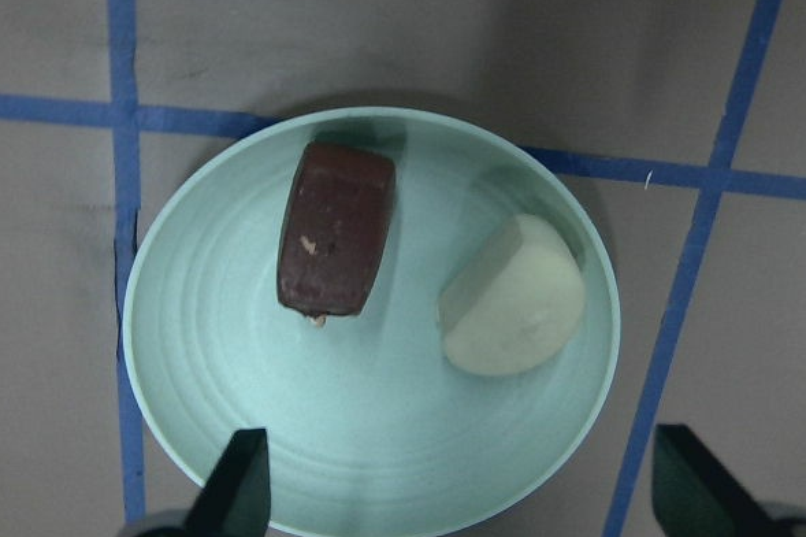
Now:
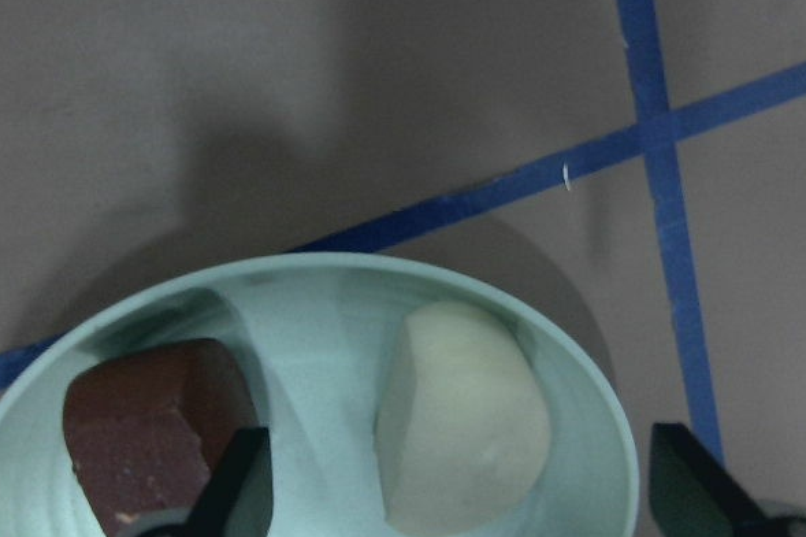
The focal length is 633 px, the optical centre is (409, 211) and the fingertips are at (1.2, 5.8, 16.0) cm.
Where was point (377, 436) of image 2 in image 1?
[443, 293]
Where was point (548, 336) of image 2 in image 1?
[600, 266]
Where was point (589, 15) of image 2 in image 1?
[712, 84]
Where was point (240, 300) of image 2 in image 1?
[413, 153]
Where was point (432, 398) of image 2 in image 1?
[527, 258]
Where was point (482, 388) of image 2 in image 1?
[560, 267]
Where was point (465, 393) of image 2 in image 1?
[548, 265]
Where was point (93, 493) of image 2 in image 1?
[297, 212]
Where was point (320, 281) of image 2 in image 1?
[470, 166]
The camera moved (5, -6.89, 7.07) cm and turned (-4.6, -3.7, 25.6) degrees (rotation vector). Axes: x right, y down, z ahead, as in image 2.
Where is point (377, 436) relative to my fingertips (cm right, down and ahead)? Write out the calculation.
Match in image 1: (443, 293)
Lens distortion: small
Corrected for the turn = (443, 293) rotated by (4.6, 3.7, -25.6) degrees = (504, 212)
Shift in y = 212 - 436 = -224 px
Pixels from centre = 212 - 211 = 1 px
Depth = (focal length * move down - pixels from centre * move ahead) / shift = (633 * (-6.89) - 1 * 7.07) / (-224) = (-4361.37 - 7.07) / (-224) = -4368.44 / (-224) = 19.5 cm
Right of the camera = (x - centre x) * depth / focal length = (377 - 409) * 19.5 / 633 = -1.0 cm
Down from the camera = (y - centre y) * depth / focal length = (436 - 211) * 19.5 / 633 = 6.9 cm
From the fingertips = (right, down, depth) - fingertips = (-1.0, 6.9, 19.5) - (1.2, 5.8, 16.0) = (-2.2, 1.1, 3.5) cm
Between the fingers? no
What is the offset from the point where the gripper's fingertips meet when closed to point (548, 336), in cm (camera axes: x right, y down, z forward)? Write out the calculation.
Match in image 1: (600, 266)
Lens distortion: small
Corrected for the turn = (600, 266) rotated by (4.6, 3.7, -25.6) degrees = (639, 118)
Shift in y = 118 - 336 = -218 px
Pixels from centre = 118 - 211 = -93 px
Depth = (focal length * move down - pixels from centre * move ahead) / shift = (633 * (-6.89) - (-93) * 7.07) / (-218) = (-4361.37 - (-657.51)) / (-218) = -3703.86 / (-218) = 17.0 cm
Right of the camera = (x - centre x) * depth / focal length = (548 - 409) * 17.0 / 633 = 3.7 cm
Down from the camera = (y - centre y) * depth / focal length = (336 - 211) * 17.0 / 633 = 3.4 cm
From the fingertips = (right, down, depth) - fingertips = (3.7, 3.4, 17.0) - (1.2, 5.8, 16.0) = (2.5, -2.4, 1.0) cm
Between the fingers? no
